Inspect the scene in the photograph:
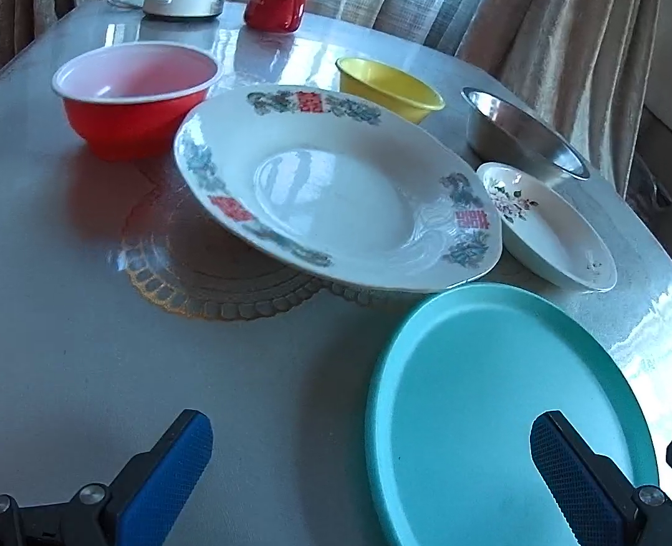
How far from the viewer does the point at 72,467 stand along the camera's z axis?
0.097 m

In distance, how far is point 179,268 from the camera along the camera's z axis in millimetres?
168

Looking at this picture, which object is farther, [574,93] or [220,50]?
[574,93]

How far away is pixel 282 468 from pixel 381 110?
238mm

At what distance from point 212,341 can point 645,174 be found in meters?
2.454

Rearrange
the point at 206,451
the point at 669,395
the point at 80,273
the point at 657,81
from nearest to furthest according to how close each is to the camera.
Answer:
the point at 206,451
the point at 80,273
the point at 669,395
the point at 657,81

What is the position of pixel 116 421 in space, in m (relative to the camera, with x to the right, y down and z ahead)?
(-0.082, 0.052, 0.114)

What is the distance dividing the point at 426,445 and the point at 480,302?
0.092 metres

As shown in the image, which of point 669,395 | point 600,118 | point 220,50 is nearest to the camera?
point 669,395

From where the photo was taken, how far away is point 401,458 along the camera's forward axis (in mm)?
129

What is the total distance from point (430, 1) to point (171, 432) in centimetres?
123.4

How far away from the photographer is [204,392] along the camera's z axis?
13.4cm

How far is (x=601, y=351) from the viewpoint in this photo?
0.626ft

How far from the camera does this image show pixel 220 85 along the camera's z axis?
31.1cm

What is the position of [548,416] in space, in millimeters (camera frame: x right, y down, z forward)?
(58, 39, 88)

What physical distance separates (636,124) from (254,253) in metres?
1.659

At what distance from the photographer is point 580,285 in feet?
0.749

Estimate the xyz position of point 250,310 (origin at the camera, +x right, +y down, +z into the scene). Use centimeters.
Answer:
(-3.8, 1.6, 16.5)

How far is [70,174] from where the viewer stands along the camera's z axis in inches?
7.31

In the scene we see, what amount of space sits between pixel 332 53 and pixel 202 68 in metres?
0.327

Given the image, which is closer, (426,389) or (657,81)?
(426,389)

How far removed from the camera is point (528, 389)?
0.553ft
